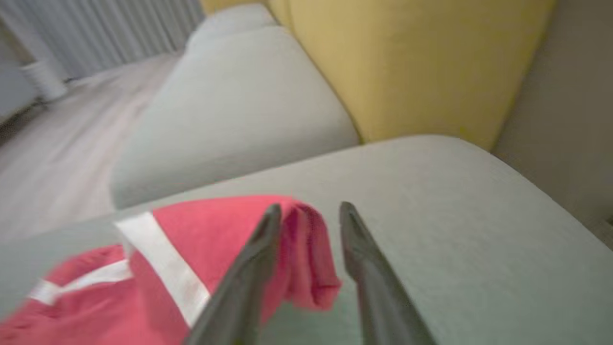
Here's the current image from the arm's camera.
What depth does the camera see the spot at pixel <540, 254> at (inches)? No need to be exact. 8 inches
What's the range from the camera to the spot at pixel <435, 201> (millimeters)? 273 millimeters
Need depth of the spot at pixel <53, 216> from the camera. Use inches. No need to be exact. 38 inches
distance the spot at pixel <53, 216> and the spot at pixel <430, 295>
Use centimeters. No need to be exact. 142 centimeters
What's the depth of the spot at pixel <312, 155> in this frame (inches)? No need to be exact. 19 inches
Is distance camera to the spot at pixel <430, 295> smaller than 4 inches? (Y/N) N
